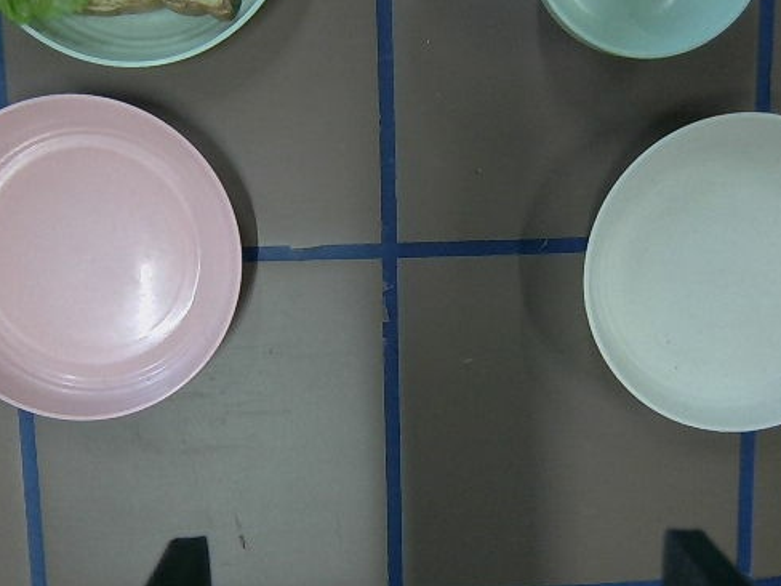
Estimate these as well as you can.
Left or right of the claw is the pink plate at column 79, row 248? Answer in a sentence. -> Relative to the end effector, the pink plate falls on the left.
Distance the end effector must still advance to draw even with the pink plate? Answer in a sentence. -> In the pointing direction, the distance still to close between the jaws and the pink plate is 320 millimeters.
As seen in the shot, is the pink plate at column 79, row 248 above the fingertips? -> Yes.
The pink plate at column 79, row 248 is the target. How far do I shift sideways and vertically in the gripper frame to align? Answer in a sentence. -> Aligning the claw with the pink plate at column 79, row 248 in the end effector's frame takes 203 millimeters to the left and 44 millimeters up.
